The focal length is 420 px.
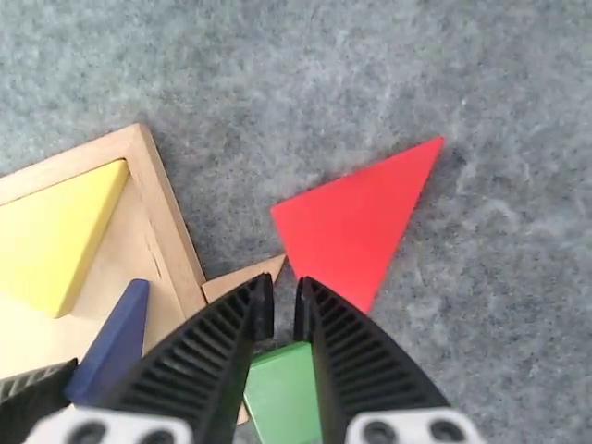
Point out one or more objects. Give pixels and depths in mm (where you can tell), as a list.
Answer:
- red triangle (361, 231): 155 mm
- tan triangle (245, 276)

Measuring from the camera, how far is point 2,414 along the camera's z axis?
0.119 metres

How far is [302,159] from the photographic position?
6.38 inches

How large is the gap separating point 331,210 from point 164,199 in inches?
2.63

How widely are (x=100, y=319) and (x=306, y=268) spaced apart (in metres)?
0.089

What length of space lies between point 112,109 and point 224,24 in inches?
2.23

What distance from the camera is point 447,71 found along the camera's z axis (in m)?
0.156

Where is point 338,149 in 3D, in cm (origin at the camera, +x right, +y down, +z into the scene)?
(1.3, -2.8, 16.1)

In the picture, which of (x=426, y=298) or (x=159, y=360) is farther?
(x=426, y=298)

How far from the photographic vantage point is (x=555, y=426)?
0.510ft

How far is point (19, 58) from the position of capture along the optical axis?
6.87 inches

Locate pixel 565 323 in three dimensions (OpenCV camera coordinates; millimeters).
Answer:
(97, 37, 154)

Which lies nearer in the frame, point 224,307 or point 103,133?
point 224,307

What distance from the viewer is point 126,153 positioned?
16.6 centimetres

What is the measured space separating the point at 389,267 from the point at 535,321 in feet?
0.185

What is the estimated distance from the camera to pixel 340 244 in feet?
0.513

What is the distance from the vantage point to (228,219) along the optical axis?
0.547ft

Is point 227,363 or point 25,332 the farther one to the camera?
point 25,332
